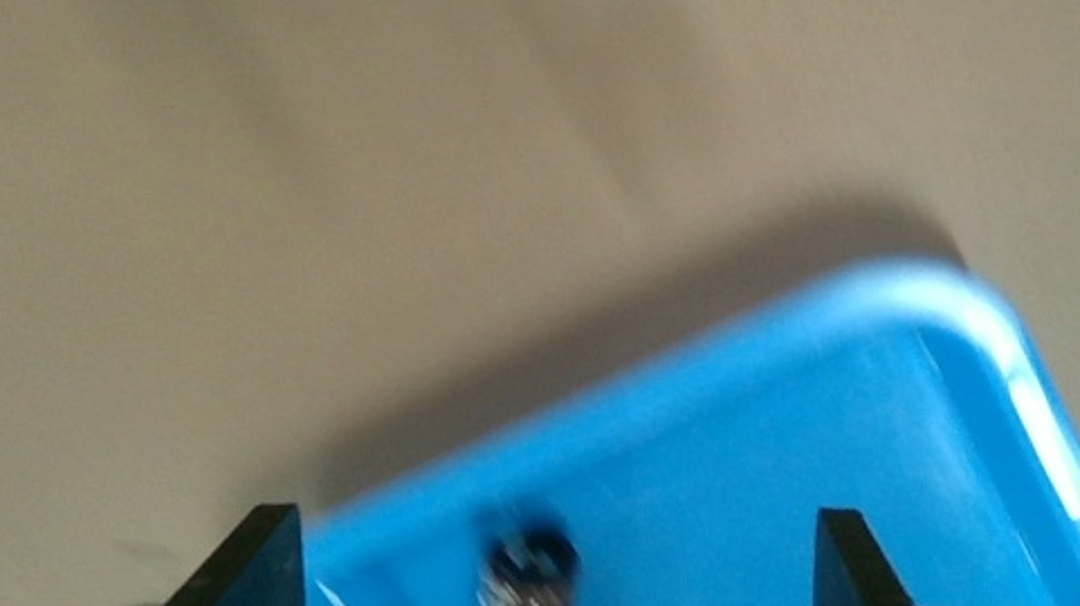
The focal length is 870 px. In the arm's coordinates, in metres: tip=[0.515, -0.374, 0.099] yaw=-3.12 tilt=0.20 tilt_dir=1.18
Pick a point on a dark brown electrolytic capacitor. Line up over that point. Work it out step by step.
Dark brown electrolytic capacitor: pixel (528, 577)
Where the gripper would land: (606, 339)
Gap right in the picture ≈ -0.026 m
Gap up in the picture ≈ -0.073 m
Picture right, in the arm's axes = (cos(yaw), sin(yaw)) = (cos(-3.12), sin(-3.12)) = (-1.000, -0.022)
Picture up, in the arm's axes = (-sin(yaw), cos(yaw)) = (0.022, -1.000)
Move = gap right * picture right + gap up * picture up = -0.026 * (-1.000, -0.022) + (-0.073) * (0.022, -1.000) = (0.024, 0.074) m
Target = tip + move = (0.515, -0.374) + (0.024, 0.074) = (0.539, -0.300) m
Length of the move = sqrt(0.024^2 + 0.074^2) = 0.078 m
Lined up before the move (within 0.02 m)? 0.078 >= 0.02, so no
